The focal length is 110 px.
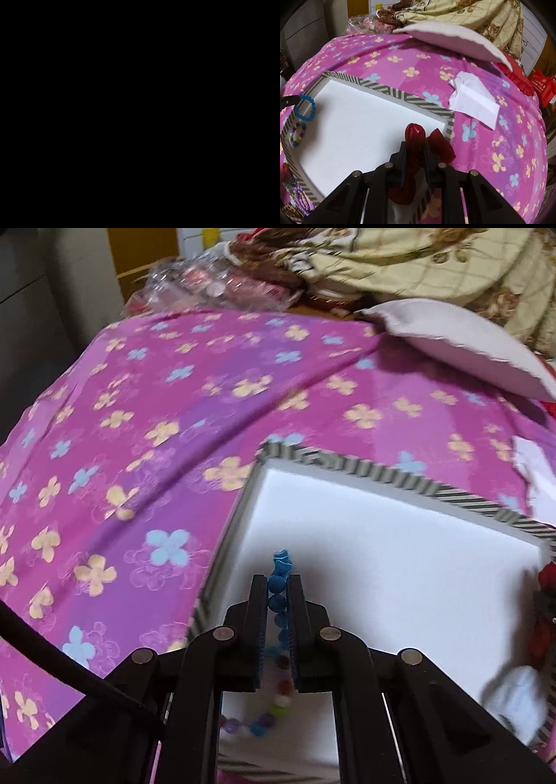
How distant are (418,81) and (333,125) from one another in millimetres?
205

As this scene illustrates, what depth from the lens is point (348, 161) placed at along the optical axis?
0.132m

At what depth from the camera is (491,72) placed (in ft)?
0.955

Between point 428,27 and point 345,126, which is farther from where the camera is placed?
point 428,27

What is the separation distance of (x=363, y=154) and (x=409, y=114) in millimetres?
100

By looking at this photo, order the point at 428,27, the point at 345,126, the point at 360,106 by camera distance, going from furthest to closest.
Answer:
1. the point at 428,27
2. the point at 360,106
3. the point at 345,126

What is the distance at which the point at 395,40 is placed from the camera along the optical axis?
14.57 inches

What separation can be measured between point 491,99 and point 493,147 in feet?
0.380

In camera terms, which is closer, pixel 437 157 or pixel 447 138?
pixel 437 157

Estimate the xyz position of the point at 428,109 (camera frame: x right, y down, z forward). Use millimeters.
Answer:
(24, -13, 166)

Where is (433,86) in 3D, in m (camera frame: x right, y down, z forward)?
(0.045, -0.071, 0.229)

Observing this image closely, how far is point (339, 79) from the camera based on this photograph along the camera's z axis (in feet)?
0.661

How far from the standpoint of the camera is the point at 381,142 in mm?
153

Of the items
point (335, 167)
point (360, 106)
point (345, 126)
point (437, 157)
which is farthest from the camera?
point (360, 106)

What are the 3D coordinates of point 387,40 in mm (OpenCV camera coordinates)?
(-120, -362, 382)

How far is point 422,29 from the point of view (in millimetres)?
234

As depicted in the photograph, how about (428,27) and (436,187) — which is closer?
(436,187)

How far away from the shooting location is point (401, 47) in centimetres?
33.1

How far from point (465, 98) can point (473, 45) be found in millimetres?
210

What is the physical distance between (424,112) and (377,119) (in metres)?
0.081

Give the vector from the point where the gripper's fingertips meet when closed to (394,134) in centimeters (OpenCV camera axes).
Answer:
(-3.0, -1.1, 3.3)

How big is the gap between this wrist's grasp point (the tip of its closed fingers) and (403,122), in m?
0.056

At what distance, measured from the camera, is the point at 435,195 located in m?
0.117

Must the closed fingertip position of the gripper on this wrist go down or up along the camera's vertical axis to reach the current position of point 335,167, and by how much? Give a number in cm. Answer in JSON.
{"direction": "down", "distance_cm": 4.3}

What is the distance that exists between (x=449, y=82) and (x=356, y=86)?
0.696ft

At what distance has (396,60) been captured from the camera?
27.8 cm

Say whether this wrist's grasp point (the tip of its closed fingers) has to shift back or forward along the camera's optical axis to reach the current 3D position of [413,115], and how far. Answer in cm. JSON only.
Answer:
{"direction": "forward", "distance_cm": 5.0}
